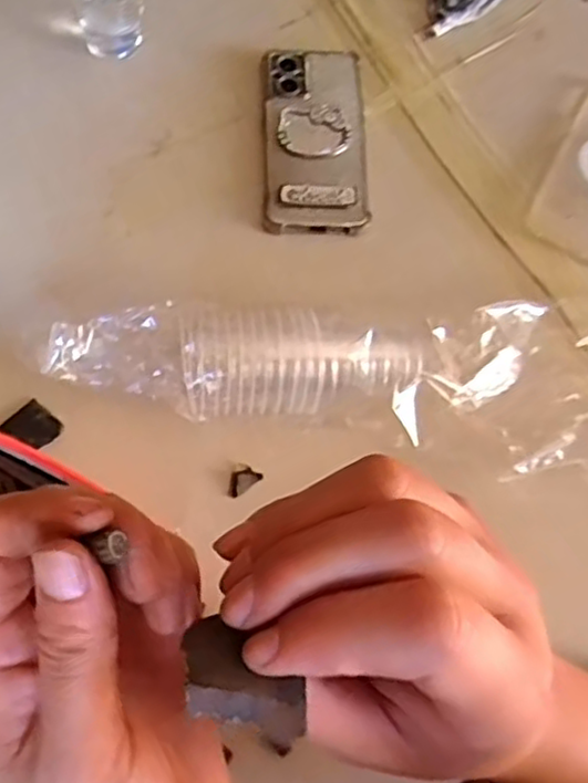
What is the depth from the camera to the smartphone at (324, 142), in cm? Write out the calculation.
Edge pixels: (315, 50), (318, 233)
True size across the line of sight ≈ 13.6 cm
Size in pixels = √((318 − 315)² + (233 − 50)²) = 183 px
Focal length ≈ 740 px
Distance = focal length × true size ÷ size in pixels = 740 × 13.6 ÷ 183 = 55.0 cm
